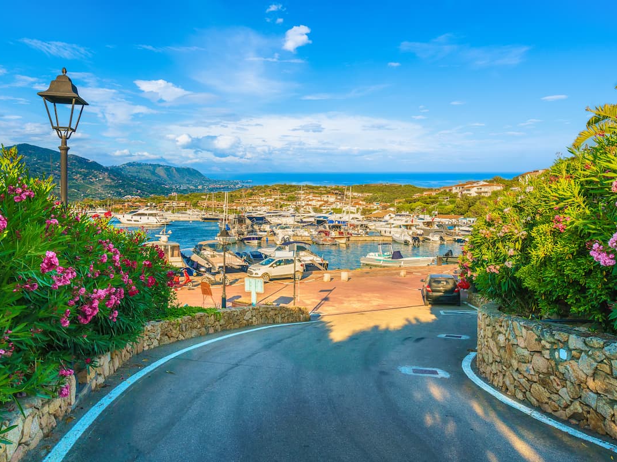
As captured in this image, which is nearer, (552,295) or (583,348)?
(583,348)

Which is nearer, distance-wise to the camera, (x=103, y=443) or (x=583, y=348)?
(x=103, y=443)

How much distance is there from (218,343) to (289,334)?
9.40 feet

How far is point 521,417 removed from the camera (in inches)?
249

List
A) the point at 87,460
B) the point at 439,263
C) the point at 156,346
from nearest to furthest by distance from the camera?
1. the point at 87,460
2. the point at 156,346
3. the point at 439,263

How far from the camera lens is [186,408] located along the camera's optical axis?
6.11m

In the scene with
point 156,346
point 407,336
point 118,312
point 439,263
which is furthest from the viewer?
point 439,263

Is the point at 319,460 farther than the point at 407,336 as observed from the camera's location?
No

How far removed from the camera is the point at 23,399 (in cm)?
451

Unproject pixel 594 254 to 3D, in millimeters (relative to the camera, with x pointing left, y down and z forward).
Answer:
(-3734, 315, 5931)

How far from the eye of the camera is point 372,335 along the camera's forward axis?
13629 millimetres

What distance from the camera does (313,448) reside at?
5.12 m

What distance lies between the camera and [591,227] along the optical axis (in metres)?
6.19

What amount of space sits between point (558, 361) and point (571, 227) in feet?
6.56

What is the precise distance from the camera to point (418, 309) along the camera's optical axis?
20.2 meters

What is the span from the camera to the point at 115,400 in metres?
6.18

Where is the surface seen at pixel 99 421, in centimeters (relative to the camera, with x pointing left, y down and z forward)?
(260, 238, 545)

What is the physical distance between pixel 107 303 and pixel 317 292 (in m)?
20.1

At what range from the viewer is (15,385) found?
4.31m

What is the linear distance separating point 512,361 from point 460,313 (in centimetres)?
1220

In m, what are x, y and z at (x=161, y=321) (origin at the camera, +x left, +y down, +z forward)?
(3.35, 2.07, 10.01)

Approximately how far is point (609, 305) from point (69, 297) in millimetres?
7047

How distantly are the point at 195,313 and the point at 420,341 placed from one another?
6.34 metres
